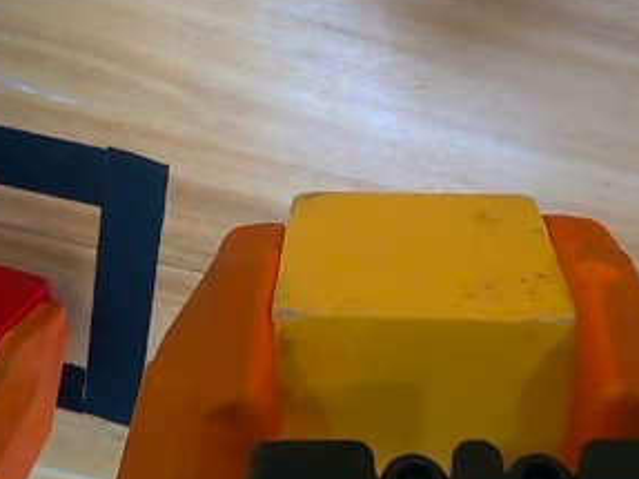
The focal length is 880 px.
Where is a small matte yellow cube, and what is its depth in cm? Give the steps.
Pixel: (426, 317)
Endpoints: (274, 330), (573, 330)
Size in pixels = 573 - 274 = 299 px
Actual size ≈ 3.9 cm
Distance from the camera = focal length * actual size / size in pixels = 880 * 3.9 / 299 = 11.5 cm
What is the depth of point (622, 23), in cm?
23.6
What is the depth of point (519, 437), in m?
0.122
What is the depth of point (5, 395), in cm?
23.4
